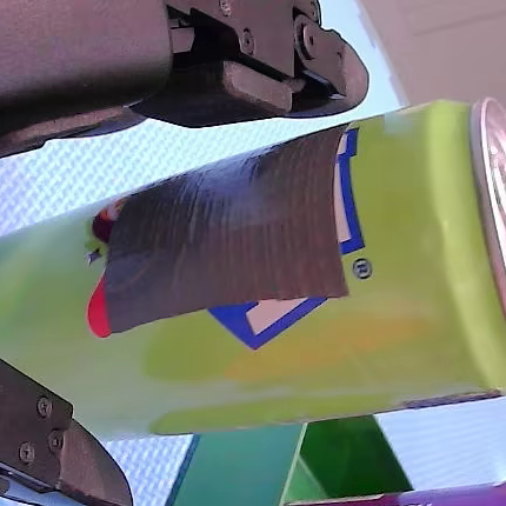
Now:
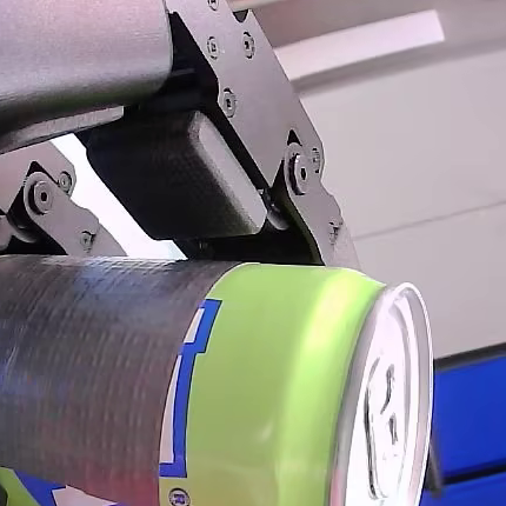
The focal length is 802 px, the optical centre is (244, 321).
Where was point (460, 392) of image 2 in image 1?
out of view
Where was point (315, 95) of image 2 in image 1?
out of view
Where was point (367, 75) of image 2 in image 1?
out of view
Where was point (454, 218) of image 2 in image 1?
out of view
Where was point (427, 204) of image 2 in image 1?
out of view
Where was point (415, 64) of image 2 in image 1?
out of view
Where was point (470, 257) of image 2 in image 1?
out of view
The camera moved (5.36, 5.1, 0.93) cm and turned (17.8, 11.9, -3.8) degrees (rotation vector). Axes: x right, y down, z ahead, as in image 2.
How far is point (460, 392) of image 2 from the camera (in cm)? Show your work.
In image 1: out of view, so can't triangulate
Depth by eye ≈ 255.9 cm
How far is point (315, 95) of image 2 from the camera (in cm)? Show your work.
In image 1: out of view, so can't triangulate
Depth by eye ≈ 231.9 cm
